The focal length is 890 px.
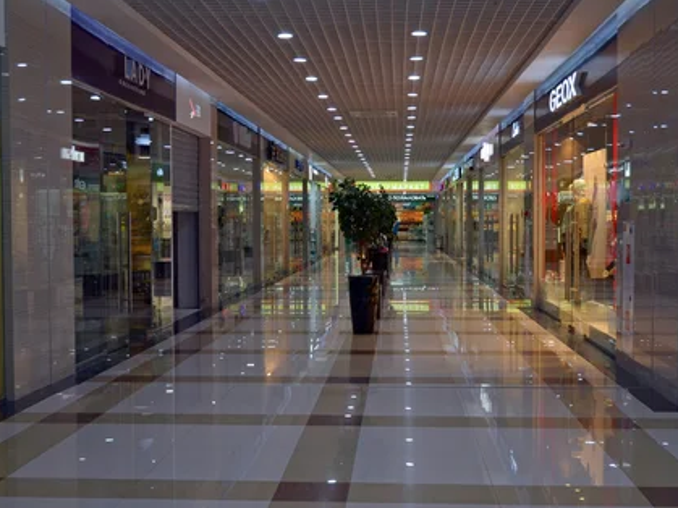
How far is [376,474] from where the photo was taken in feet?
16.1

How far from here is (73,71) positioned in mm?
8341

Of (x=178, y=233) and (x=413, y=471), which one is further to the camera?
(x=178, y=233)

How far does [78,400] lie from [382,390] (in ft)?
8.15

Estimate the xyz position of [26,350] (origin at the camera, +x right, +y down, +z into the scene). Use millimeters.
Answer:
(-2576, 794, 7283)

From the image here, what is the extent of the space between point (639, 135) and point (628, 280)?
53.5 inches

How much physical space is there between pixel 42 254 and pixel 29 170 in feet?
2.44

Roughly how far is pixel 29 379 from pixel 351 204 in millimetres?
6734

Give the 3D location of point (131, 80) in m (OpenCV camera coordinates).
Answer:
(-2.38, -2.00, 10.15)

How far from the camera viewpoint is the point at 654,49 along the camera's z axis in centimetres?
745

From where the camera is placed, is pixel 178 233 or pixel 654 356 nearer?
pixel 654 356

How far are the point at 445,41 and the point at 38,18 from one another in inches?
181

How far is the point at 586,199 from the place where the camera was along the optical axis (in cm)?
1175

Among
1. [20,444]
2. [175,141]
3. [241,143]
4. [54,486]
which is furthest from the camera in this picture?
[241,143]

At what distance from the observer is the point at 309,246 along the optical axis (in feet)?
98.7

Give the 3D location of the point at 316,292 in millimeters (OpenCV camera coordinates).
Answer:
(-467, 782, 18215)

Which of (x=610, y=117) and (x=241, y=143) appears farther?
(x=241, y=143)

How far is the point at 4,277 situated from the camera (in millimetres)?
6994

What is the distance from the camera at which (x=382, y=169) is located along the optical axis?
36.6 m

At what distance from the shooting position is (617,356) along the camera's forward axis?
873 cm

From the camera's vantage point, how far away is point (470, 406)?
22.2 ft

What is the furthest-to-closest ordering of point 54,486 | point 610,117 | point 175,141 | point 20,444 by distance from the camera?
point 175,141
point 610,117
point 20,444
point 54,486

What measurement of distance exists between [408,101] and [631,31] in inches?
288
